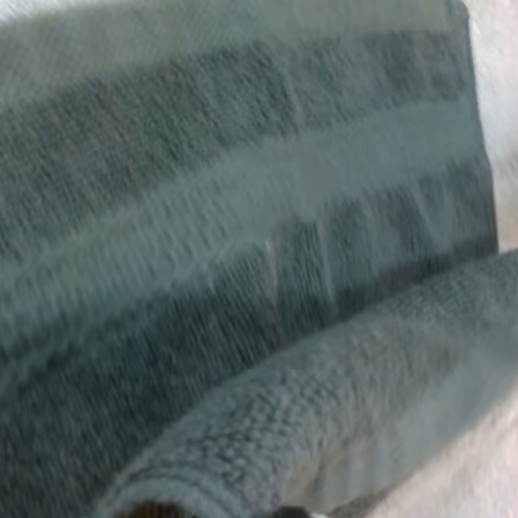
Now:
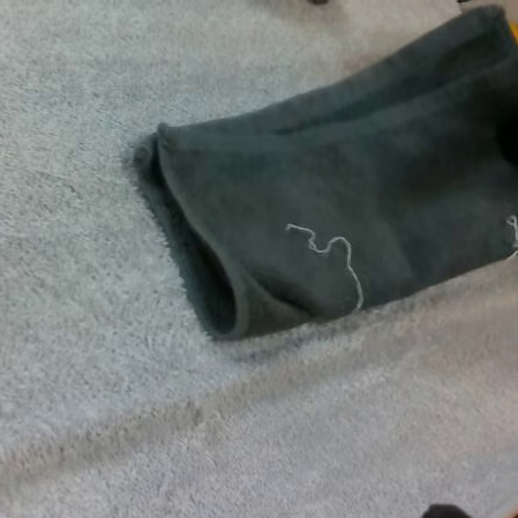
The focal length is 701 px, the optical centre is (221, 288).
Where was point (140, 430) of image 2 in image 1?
out of view
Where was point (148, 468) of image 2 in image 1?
out of view
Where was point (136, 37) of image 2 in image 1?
out of view
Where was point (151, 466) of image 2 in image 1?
out of view
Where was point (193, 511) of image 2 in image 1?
out of view
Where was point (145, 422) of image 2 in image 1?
out of view
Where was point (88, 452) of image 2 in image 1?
out of view
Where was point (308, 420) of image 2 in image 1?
out of view
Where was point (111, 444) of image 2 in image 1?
out of view
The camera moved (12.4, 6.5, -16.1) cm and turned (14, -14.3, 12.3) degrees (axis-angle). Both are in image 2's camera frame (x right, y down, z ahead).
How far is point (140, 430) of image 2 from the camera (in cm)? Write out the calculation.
Same point in image 1: out of view, so can't triangulate
Estimated depth ≈ 30.9 cm
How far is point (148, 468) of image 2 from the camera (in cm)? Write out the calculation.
Same point in image 1: out of view, so can't triangulate
Estimated depth ≈ 30.4 cm
